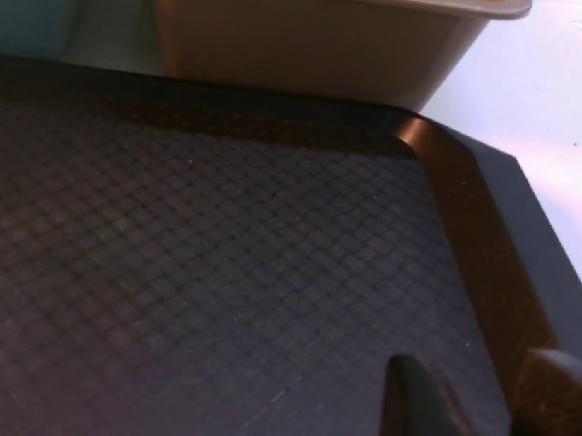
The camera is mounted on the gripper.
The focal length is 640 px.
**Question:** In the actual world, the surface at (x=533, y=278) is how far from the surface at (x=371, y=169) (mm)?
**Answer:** 107 millimetres

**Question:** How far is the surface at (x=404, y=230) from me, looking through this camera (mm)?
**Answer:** 321 millimetres

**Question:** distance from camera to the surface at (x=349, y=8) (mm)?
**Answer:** 338 millimetres

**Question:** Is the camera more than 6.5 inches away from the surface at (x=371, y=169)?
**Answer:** yes

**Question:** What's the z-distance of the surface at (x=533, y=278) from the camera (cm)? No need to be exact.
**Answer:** 28 centimetres

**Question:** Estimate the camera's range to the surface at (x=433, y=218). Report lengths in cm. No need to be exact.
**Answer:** 33 centimetres

